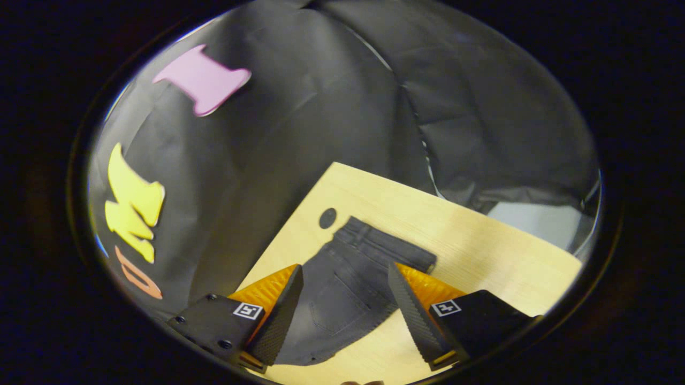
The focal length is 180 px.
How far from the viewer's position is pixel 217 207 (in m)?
0.416

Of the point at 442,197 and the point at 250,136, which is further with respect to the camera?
the point at 442,197

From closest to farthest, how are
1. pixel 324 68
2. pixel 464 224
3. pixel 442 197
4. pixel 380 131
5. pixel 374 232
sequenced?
pixel 464 224
pixel 374 232
pixel 324 68
pixel 380 131
pixel 442 197

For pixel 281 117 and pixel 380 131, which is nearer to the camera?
pixel 281 117

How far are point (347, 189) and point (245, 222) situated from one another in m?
0.353

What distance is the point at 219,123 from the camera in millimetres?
334

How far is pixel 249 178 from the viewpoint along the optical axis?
17.50 inches

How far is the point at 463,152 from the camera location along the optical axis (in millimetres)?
643

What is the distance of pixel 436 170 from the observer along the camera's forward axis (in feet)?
2.658

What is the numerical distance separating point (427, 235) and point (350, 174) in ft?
0.919

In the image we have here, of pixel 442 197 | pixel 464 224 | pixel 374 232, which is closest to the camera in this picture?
pixel 464 224

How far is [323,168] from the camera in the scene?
55.4 centimetres

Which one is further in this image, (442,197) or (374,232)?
(442,197)

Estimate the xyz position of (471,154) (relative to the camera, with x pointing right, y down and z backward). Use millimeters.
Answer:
(602, -227, -624)

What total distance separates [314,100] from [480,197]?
3.201 ft

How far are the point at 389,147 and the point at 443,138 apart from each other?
0.295 metres

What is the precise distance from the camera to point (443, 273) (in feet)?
0.561

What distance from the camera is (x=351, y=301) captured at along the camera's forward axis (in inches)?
8.35

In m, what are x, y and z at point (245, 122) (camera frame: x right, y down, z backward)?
(-0.269, -0.232, -0.377)

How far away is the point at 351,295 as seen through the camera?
0.218 m

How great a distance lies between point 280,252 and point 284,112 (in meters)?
0.464

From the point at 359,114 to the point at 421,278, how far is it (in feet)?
1.813

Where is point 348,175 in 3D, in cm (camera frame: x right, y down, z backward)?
(1.3, -6.2, -44.6)
